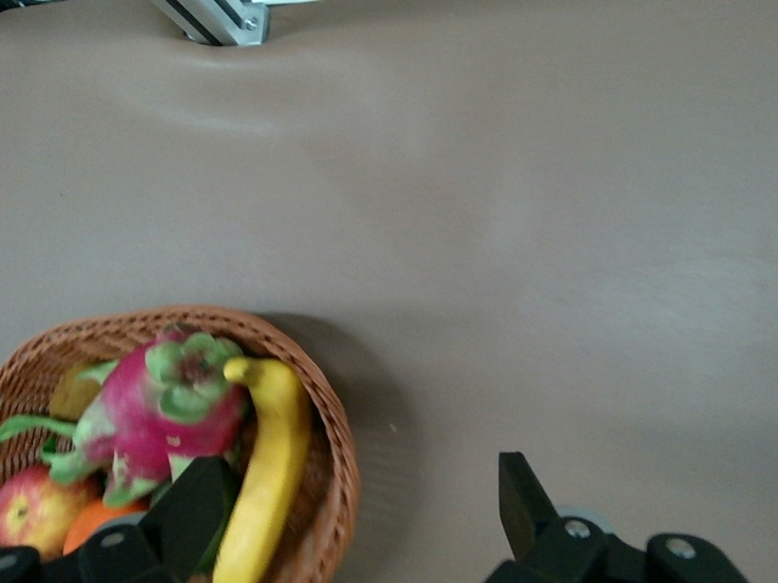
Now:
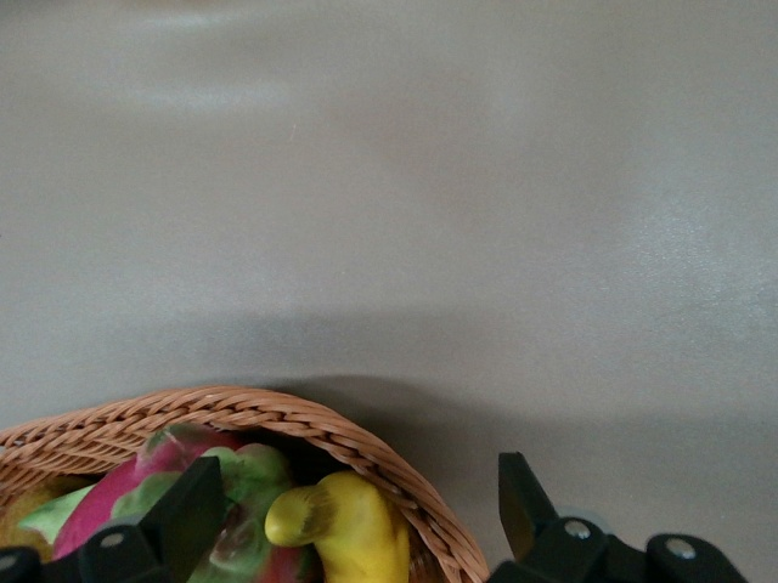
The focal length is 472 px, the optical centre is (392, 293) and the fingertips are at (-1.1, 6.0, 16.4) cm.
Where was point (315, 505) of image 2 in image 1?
[252, 367]
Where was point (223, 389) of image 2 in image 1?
[208, 307]
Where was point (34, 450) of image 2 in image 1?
[87, 335]
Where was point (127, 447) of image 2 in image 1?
[144, 339]
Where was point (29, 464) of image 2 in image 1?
[80, 345]
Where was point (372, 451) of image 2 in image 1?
[292, 349]
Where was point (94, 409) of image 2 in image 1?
[127, 313]
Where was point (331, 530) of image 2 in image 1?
[260, 383]
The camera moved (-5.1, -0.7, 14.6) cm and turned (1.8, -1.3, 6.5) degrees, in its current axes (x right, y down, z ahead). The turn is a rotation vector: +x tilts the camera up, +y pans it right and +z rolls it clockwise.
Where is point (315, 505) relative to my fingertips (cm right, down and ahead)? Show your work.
In image 1: (252, 367)
Lens distortion: small
Corrected for the turn = (252, 367) rotated by (-1.8, 1.3, -6.5) degrees = (273, 397)
Disparity in y = 397 - 505 = -108 px
Pixels from centre = 397 - 293 = 104 px
Depth = (focal length × move down - pixels from centre × move ahead) / disparity = (472 × (-0.7) - 104 × 14.6) / (-108) = (-330.4 - 1518.4) / (-108) = -1848.8 / (-108) = 17.1 cm
Right of the camera = (x - centre x) × depth / focal length = (315 - 392) × 17.1 / 472 = -2.8 cm
Down from the camera = (y - centre y) × depth / focal length = (505 - 293) × 17.1 / 472 = 7.7 cm
Offset = (right, down, depth) - fingertips = (-2.8, 7.7, 17.1) - (-1.1, 6.0, 16.4) = (-1.7, 1.7, 0.7) cm
Would the fingertips close on that exact spot? no
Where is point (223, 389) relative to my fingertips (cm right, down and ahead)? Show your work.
In image 1: (208, 307)
Lens distortion: small
Corrected for the turn = (208, 307) rotated by (-1.8, 1.3, -6.5) degrees = (223, 342)
Disparity in y = 342 - 389 = -47 px
Pixels from centre = 342 - 293 = 49 px
Depth = (focal length × move down - pixels from centre × move ahead) / disparity = (472 × (-0.7) - 49 × 14.6) / (-47) = (-330.4 - 715.4) / (-47) = -1045.8 / (-47) = 22.3 cm
Right of the camera = (x - centre x) × depth / focal length = (223 - 392) × 22.3 / 472 = -8.0 cm
Down from the camera = (y - centre y) × depth / focal length = (389 - 293) × 22.3 / 472 = 4.5 cm
Offset = (right, down, depth) - fingertips = (-8.0, 4.5, 22.3) - (-1.1, 6.0, 16.4) = (-6.9, -1.5, 5.9) cm
Would the fingertips close on that exact spot? no
